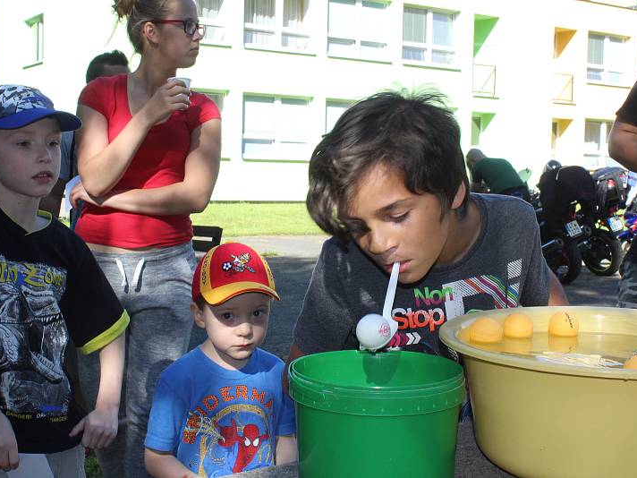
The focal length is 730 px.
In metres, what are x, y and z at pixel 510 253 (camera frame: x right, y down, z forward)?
(0.49, 0.04, 1.87)

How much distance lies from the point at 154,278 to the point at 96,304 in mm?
397

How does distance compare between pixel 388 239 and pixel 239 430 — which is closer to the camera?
pixel 388 239

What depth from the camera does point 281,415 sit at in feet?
6.96

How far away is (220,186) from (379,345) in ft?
54.9

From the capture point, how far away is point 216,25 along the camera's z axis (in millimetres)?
17609

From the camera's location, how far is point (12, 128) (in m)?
1.93

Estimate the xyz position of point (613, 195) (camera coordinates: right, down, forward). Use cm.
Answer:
(317, -47, 782)

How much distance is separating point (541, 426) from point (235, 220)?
40.4 ft

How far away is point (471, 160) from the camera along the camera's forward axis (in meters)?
8.93

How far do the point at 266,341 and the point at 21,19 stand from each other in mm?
17859

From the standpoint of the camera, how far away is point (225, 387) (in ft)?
6.70

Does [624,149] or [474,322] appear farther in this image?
[624,149]

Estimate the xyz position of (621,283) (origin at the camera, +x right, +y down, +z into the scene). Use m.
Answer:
(1.07, 0.16, 2.56)

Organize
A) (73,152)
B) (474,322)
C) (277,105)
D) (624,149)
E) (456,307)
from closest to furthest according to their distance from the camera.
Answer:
(474,322) < (456,307) < (624,149) < (73,152) < (277,105)

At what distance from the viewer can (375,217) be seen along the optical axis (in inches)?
59.0

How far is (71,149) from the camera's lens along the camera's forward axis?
3.35m

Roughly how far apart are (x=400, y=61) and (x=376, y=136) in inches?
747

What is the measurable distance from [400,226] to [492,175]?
248 inches

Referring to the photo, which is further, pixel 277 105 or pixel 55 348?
pixel 277 105

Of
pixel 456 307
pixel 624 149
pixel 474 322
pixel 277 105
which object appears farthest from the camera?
pixel 277 105

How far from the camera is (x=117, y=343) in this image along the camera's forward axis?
81.4 inches

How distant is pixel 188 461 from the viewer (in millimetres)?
1960
